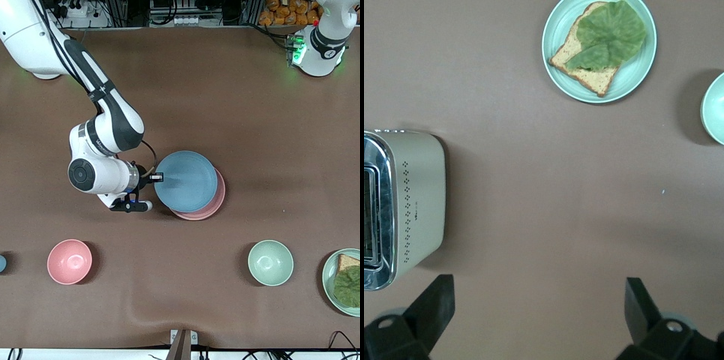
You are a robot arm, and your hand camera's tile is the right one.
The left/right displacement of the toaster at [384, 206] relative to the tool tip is 24.8 cm to the left.
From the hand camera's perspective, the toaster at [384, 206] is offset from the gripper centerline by 0.4 cm up.
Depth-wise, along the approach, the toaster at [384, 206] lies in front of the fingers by 26.4 cm.
